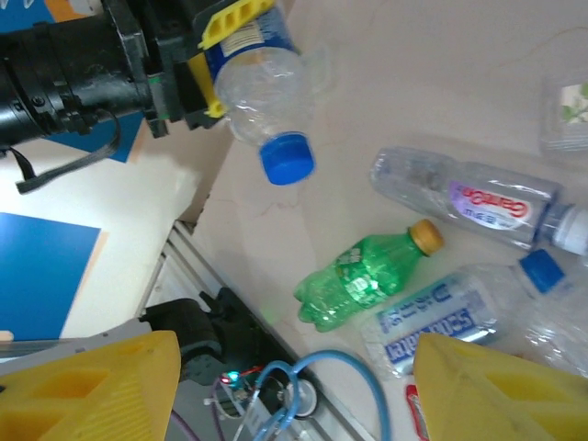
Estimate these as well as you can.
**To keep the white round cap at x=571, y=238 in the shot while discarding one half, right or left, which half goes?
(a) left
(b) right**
a

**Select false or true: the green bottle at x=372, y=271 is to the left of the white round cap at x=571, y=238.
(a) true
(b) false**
a

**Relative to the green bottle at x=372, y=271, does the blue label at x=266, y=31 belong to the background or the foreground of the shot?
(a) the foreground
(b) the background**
a

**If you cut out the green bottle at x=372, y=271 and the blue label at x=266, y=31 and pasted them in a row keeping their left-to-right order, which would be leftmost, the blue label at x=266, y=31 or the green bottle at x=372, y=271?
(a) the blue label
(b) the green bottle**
a

